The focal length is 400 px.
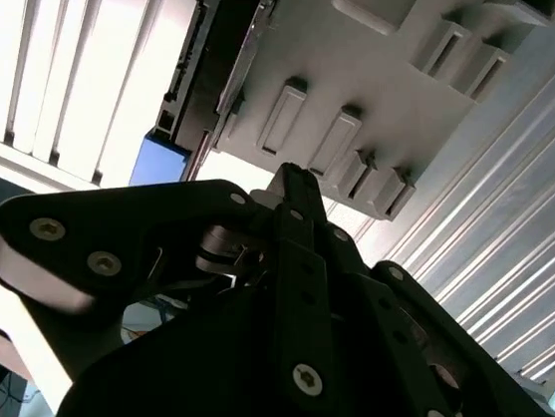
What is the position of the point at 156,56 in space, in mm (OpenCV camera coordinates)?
(-92, -115, 298)

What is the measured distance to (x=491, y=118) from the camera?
0.315 meters

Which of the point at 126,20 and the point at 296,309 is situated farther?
the point at 126,20

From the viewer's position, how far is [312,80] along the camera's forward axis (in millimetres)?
297

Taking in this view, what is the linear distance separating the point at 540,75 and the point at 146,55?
295mm

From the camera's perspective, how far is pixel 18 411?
170.6 cm

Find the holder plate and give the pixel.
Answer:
[378, 59]

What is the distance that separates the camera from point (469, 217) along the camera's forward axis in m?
0.361

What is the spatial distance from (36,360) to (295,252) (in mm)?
59

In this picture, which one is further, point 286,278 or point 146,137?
point 146,137

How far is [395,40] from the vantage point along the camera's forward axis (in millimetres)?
282

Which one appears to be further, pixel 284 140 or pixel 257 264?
pixel 284 140

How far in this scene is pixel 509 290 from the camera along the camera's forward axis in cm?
40.2

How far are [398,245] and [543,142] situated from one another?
146mm

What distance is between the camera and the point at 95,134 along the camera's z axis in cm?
33.1

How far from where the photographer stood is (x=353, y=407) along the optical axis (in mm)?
71

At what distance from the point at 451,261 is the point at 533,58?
0.616 ft

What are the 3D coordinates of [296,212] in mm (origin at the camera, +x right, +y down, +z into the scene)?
(6, 1, 122)
